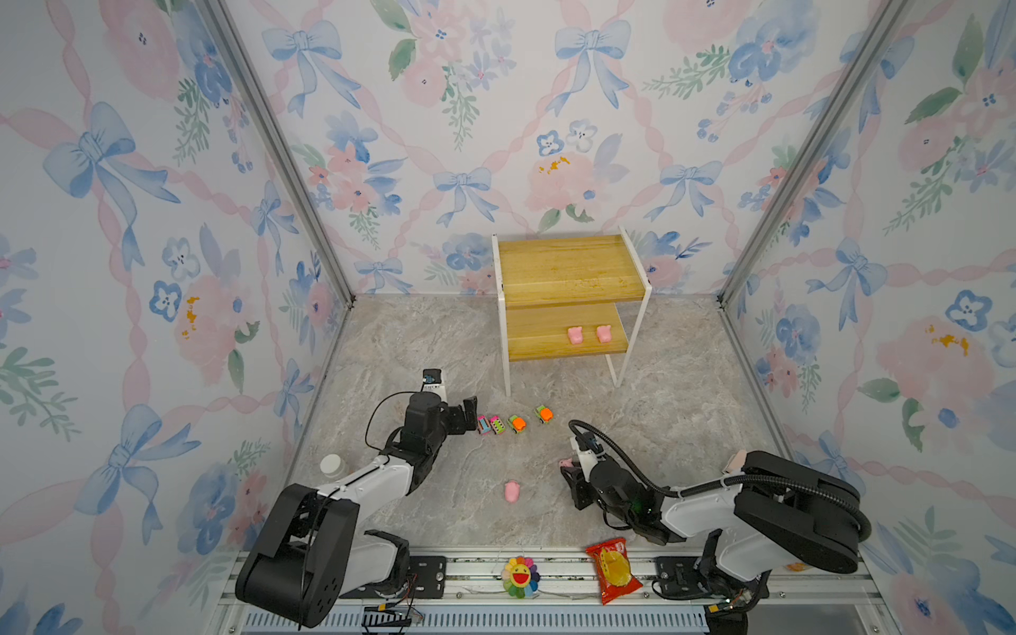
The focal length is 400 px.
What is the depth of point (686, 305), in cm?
120.3
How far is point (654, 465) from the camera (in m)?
0.900
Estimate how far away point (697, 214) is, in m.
1.040
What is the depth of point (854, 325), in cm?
79.1
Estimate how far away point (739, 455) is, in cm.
87.0
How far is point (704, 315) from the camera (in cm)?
118.3
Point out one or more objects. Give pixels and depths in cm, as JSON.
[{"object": "pink green toy car", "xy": [498, 427], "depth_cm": 92.4}, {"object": "green orange mixer toy truck", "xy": [516, 423], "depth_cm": 93.1}, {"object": "wooden two-tier shelf white frame", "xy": [559, 295], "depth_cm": 77.3}, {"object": "green orange toy truck", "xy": [545, 414], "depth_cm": 94.6}]
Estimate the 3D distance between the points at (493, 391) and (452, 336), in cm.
22.0
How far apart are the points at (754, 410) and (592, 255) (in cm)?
58.0
